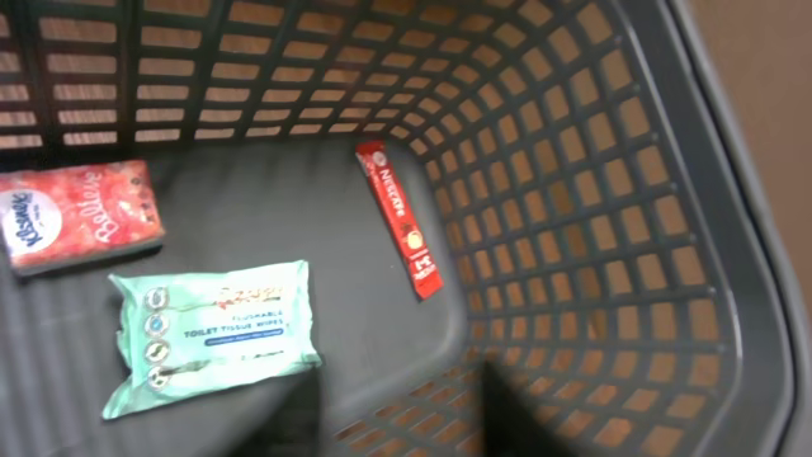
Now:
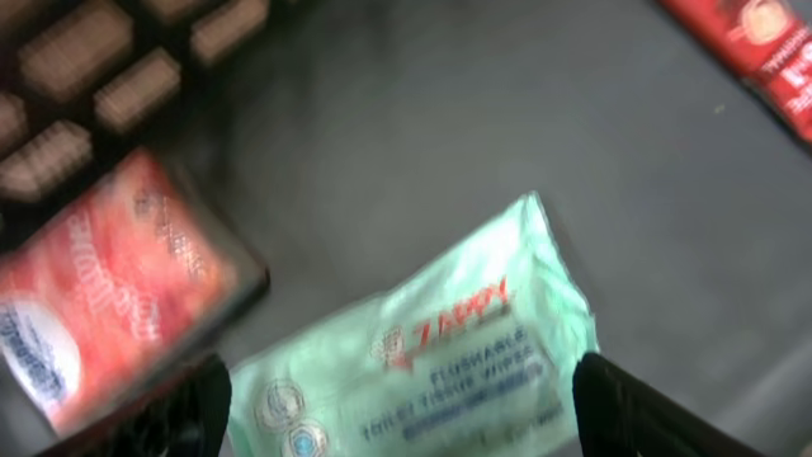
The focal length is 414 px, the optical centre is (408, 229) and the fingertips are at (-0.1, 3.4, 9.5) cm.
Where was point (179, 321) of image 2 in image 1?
[123, 239]
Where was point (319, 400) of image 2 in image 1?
[174, 306]
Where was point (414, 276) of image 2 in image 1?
[242, 270]
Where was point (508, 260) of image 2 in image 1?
[285, 283]
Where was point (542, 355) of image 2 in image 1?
[286, 326]
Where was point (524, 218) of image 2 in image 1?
[300, 268]
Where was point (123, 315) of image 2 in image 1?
[96, 223]
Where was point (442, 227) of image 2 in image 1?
[260, 258]
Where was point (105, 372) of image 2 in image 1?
[67, 246]
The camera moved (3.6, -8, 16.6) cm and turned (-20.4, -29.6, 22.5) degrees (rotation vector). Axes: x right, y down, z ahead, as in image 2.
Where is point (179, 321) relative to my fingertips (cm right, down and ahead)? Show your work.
In image 1: (123, 239)
Lens distortion: small
With the camera's turn undone = (123, 239) rotated by (20.4, 29.6, -22.5) degrees = (361, 154)
Parallax in x = 361 − 179 = 182 px
Pixels from centre = 361 − 408 = -47 px
Depth = (focal length × move right − pixels from centre × move ahead) / parallax = (414 × 3.6 − (-47) × 16.6) / 182 = (1490.4 − (-780.2)) / 182 = 2270.6 / 182 = 12.5 cm
Right of the camera = (x − centre x) × depth / focal length = (179 − 408) × 12.5 / 414 = -6.9 cm
Down from the camera = (y − centre y) × depth / focal length = (321 − 229) × 12.5 / 414 = 2.8 cm
Offset = (right, down, depth) − fingertips = (-6.9, 2.8, 12.5) − (-0.1, 3.4, 9.5) = (-6.8, -0.6, 3.0) cm
Between the fingers? no
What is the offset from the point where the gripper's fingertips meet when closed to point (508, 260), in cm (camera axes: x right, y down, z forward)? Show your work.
In image 1: (285, 283)
Lens distortion: small
With the camera's turn undone = (285, 283) rotated by (20.4, 29.6, -22.5) degrees = (501, 135)
Parallax in y = 135 − 260 = -125 px
Pixels from centre = 135 − 229 = -94 px
Depth = (focal length × move down − pixels from centre × move ahead) / parallax = (414 × (-8) − (-94) × 16.6) / (-125) = (-3312 − (-1560.4)) / (-125) = -1751.6 / (-125) = 14.0 cm
Right of the camera = (x − centre x) × depth / focal length = (508 − 408) × 14.0 / 414 = 3.4 cm
Down from the camera = (y − centre y) × depth / focal length = (260 − 229) × 14.0 / 414 = 1.0 cm
Offset = (right, down, depth) − fingertips = (3.4, 1.0, 14.0) − (-0.1, 3.4, 9.5) = (3.5, -2.4, 4.5) cm
Between the fingers? no
